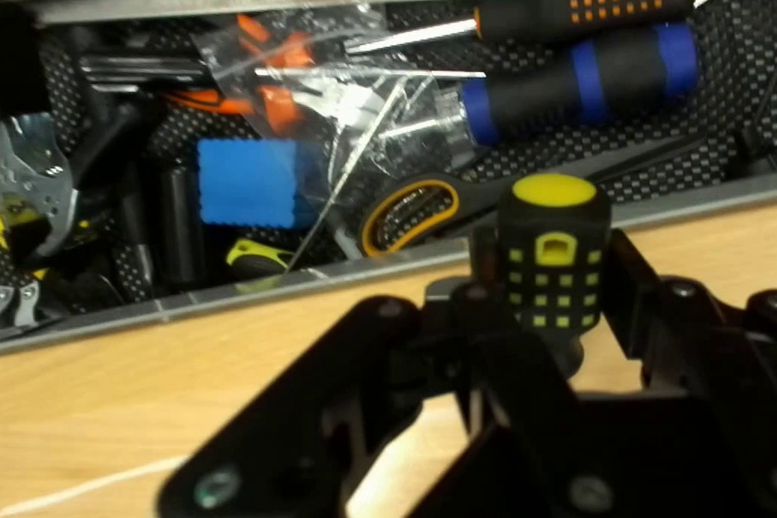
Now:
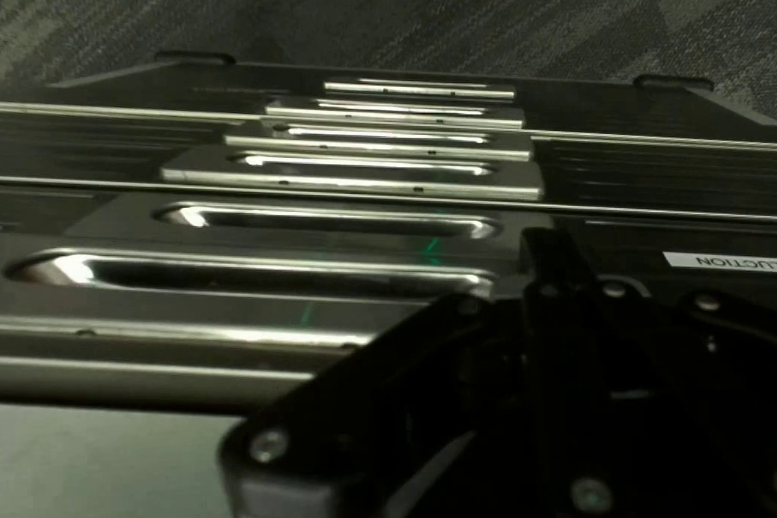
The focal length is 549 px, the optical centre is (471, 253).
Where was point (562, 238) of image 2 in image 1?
moved
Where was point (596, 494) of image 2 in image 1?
on the gripper
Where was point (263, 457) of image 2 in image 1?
on the gripper
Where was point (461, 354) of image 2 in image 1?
on the gripper
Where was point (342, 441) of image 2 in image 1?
on the gripper
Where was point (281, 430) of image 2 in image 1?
on the gripper
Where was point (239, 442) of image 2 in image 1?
on the gripper
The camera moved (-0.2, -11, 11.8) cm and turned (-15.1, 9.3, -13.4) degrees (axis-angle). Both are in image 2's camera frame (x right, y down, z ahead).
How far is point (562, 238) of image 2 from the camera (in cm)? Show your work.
Same point in image 1: it moved, so can't triangulate
Depth: about 17.2 cm
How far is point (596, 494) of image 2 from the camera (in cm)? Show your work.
Same point in image 1: it moves with the camera, so can't triangulate
Depth: about 7.1 cm
